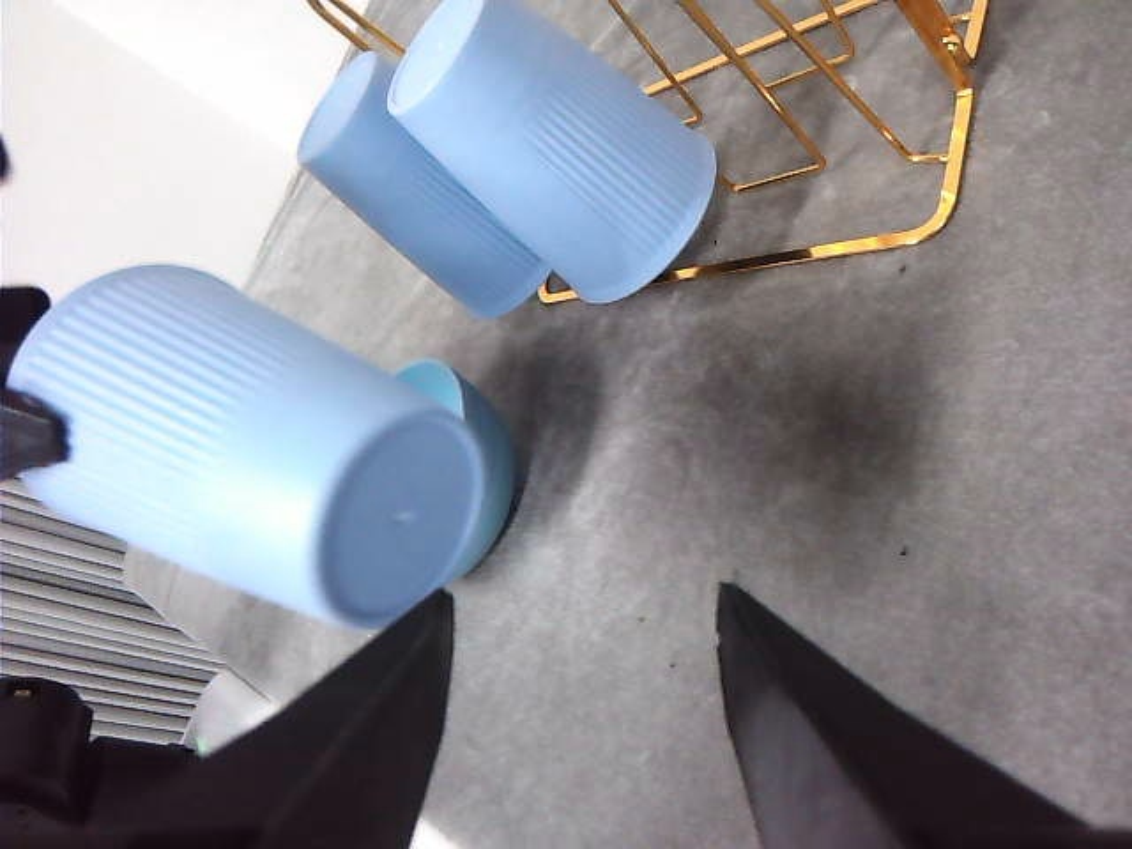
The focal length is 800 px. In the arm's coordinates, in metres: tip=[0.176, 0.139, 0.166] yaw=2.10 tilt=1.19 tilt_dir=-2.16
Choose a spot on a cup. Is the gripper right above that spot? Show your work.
Cup: pixel (356, 149)
Where the gripper would land: (1001, 771)
Offset right in the image ≈ -0.124 m
Offset up in the image ≈ 0.229 m
Image right, in the arm's axes = (cos(yaw), sin(yaw)) = (cos(2.10), sin(2.10)) = (-0.505, 0.863)
Image up, in the arm's axes = (-sin(yaw), cos(yaw)) = (-0.863, -0.505)
Move = offset right × image right + offset up × image up = -0.124 × (-0.505, 0.863) + 0.229 × (-0.863, -0.505) = (-0.135, -0.223) m
Goal = tip + move = (0.176, 0.139) + (-0.135, -0.223) = (0.041, -0.084) m
Distance to move = √((-0.135)² + (-0.223)²) = 0.261 m
Lined up (within 0.02 m)? 0.261 ≥ 0.02, so no
